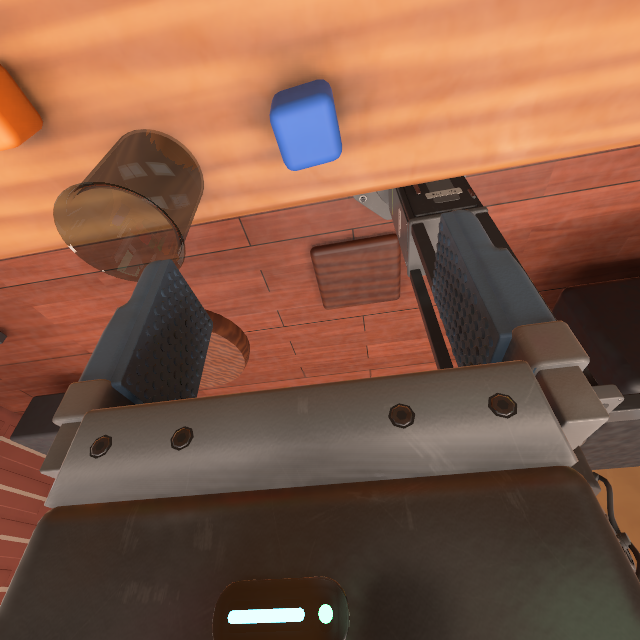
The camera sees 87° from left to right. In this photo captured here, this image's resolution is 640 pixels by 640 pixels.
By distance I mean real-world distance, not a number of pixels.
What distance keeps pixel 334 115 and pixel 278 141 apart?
0.040 metres

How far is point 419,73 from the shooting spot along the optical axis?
0.757 ft

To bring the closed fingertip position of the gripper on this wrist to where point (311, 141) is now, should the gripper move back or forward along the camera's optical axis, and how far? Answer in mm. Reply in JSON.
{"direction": "forward", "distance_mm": 92}

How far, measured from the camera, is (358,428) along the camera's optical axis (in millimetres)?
62

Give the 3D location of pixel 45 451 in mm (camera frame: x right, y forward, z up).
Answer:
(-1551, 1888, -743)

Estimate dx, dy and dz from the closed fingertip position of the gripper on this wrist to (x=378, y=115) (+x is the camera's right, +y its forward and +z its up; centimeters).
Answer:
(4.8, 12.0, 13.6)

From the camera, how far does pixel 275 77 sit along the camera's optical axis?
230mm

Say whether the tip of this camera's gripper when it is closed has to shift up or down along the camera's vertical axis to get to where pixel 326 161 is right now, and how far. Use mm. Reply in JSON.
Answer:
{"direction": "up", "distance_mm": 94}

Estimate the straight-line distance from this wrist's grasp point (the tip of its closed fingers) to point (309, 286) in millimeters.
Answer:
1388

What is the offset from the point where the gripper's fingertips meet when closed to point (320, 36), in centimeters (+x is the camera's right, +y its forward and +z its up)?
(0.4, 8.4, 16.4)

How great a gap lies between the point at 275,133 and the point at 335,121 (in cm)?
4.0

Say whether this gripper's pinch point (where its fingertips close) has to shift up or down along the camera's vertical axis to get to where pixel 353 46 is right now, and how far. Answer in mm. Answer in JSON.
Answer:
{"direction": "up", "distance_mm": 162}

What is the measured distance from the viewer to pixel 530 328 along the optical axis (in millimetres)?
74

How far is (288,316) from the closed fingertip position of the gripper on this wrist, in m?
1.541

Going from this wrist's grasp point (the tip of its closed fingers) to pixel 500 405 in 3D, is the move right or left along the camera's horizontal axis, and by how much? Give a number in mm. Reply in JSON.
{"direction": "right", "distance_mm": 36}

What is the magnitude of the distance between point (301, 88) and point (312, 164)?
47mm

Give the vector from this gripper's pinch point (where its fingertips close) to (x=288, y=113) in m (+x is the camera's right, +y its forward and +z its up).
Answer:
(-0.016, 0.079, 0.112)

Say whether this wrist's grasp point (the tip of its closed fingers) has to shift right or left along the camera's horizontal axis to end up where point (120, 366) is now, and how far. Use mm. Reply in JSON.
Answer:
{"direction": "left", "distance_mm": 51}

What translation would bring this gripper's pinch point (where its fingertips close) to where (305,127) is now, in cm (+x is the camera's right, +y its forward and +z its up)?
(-0.6, 8.5, 10.7)

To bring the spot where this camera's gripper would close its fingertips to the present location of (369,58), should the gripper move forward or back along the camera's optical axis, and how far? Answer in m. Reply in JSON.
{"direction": "forward", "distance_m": 0.093}
